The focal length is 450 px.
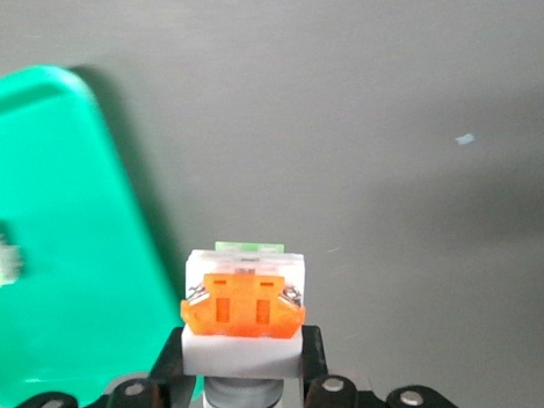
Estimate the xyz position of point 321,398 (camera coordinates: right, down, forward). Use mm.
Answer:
(12, 48, 112)

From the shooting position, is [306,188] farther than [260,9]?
Yes

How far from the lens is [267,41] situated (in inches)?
13.16

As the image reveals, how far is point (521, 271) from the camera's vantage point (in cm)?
35.4

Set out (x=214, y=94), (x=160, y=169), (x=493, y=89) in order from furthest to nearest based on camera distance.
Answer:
(x=160, y=169) > (x=214, y=94) > (x=493, y=89)

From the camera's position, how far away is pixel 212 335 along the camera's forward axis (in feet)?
0.445

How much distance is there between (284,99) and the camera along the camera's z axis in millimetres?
346

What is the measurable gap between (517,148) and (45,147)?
38.9 centimetres

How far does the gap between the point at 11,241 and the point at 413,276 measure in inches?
15.28

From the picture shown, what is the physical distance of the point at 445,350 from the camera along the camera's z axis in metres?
0.393

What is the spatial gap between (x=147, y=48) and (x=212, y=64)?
55 mm

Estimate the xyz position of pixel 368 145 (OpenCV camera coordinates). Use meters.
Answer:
(0.074, -0.045, 0.345)

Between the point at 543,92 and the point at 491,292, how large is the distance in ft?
0.529

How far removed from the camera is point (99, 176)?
40.0cm

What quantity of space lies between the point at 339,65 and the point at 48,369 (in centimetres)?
45.0

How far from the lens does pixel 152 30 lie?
1.146 ft

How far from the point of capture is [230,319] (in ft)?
0.432

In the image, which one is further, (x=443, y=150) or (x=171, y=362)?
(x=443, y=150)

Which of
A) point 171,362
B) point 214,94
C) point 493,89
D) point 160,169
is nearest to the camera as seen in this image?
point 171,362

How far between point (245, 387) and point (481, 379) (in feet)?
1.098

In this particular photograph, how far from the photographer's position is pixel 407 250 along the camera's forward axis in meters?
0.368

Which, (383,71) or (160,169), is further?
(160,169)

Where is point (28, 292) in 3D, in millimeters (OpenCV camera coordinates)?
(-254, 93, 469)
